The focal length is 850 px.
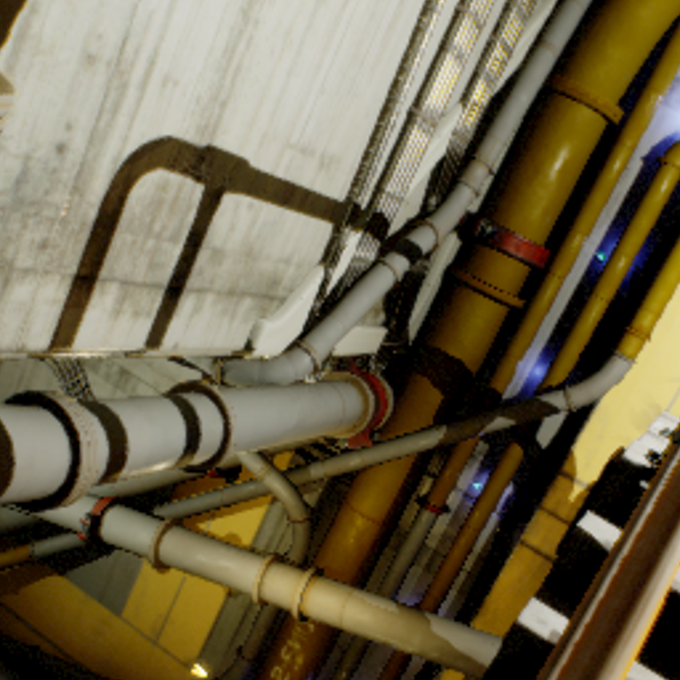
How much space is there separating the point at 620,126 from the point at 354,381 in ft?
13.9

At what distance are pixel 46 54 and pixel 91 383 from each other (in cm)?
845

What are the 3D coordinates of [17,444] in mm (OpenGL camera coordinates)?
(-1527, -530, -4088)

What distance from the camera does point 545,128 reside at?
922 cm

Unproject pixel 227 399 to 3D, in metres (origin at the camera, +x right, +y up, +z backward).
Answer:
(-0.77, -0.45, -5.90)

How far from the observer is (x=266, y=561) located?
9.52 meters

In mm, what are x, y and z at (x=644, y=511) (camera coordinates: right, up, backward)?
(982, -564, -2640)

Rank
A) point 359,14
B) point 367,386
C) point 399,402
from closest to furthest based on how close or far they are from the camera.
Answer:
1. point 359,14
2. point 367,386
3. point 399,402

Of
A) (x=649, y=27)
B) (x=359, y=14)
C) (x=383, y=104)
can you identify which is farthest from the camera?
(x=649, y=27)

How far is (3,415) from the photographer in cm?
415

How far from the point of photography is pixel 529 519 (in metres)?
9.82

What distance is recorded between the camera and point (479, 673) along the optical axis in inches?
332

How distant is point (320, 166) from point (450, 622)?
16.5ft

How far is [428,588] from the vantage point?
9996 millimetres

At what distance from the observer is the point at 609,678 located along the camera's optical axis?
1059 millimetres

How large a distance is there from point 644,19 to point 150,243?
6.05m

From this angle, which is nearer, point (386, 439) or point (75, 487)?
point (75, 487)

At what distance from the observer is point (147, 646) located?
11.6 metres

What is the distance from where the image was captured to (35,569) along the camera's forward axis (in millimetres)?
12386

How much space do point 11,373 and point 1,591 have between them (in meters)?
3.30

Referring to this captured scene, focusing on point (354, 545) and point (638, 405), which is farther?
point (354, 545)

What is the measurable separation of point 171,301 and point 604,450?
548cm
